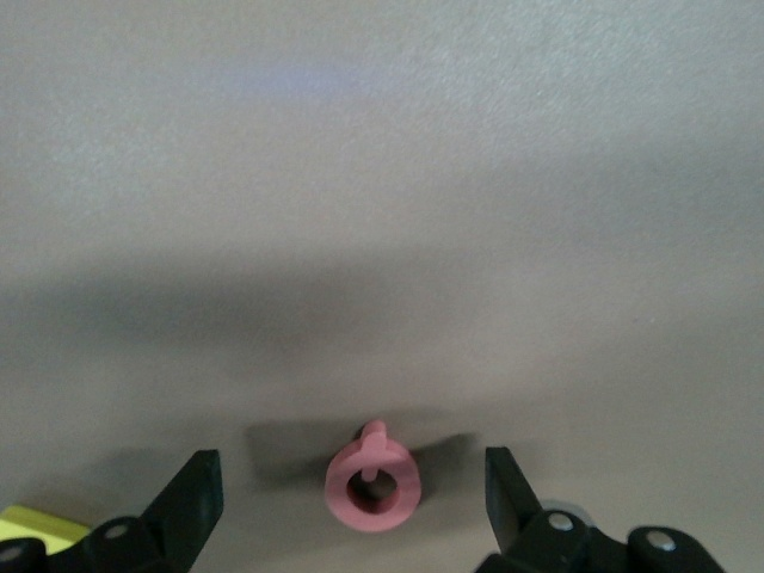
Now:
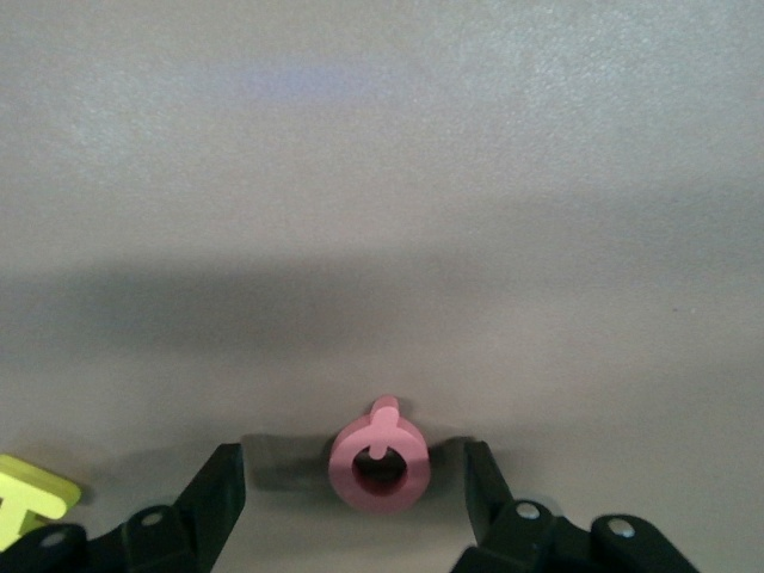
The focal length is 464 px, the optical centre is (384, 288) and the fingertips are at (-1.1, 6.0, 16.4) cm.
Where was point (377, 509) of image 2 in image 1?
[372, 526]
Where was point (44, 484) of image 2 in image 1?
[51, 528]
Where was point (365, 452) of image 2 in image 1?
[358, 475]
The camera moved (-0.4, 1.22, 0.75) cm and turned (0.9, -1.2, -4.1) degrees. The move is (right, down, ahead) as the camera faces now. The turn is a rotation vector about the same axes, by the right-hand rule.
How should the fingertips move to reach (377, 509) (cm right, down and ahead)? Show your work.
In image 1: (372, 526)
Lens distortion: small
With the camera's turn undone = (372, 526) rotated by (-0.9, 1.2, 4.1) degrees = (364, 534)
Disparity in y = 534 - 509 = 25 px
Pixels from centre = 534 - 288 = 246 px
Depth = (focal length × move down - pixels from centre × move ahead) / disparity = (464 × 1.22 - 246 × 0.75) / 25 = (566.08 - 184.5) / 25 = 381.58 / 25 = 15.3 cm
Right of the camera = (x - centre x) × depth / focal length = (377 - 384) × 15.3 / 464 = -0.2 cm
Down from the camera = (y - centre y) × depth / focal length = (509 - 288) × 15.3 / 464 = 7.3 cm
From the fingertips = (right, down, depth) - fingertips = (-0.2, 7.3, 15.3) - (-1.1, 6.0, 16.4) = (0.9, 1.3, -1.1) cm
If I closed now, would that point be between the fingertips? maybe
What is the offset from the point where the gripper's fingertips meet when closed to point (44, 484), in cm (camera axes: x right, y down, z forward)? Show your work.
In image 1: (51, 528)
Lens distortion: small
With the camera's turn undone = (51, 528) rotated by (-0.9, 1.2, 4.1) degrees = (47, 510)
Disparity in y = 510 - 484 = 26 px
Pixels from centre = 510 - 288 = 222 px
Depth = (focal length × move down - pixels from centre × move ahead) / disparity = (464 × 1.22 - 222 × 0.75) / 26 = (566.08 - 166.5) / 26 = 399.58 / 26 = 15.4 cm
Right of the camera = (x - centre x) × depth / focal length = (44 - 384) × 15.4 / 464 = -11.3 cm
Down from the camera = (y - centre y) × depth / focal length = (484 - 288) × 15.4 / 464 = 6.5 cm
From the fingertips = (right, down, depth) - fingertips = (-11.3, 6.5, 15.4) - (-1.1, 6.0, 16.4) = (-10.2, 0.5, -1.0) cm
If I closed now, would that point be between the fingertips? no
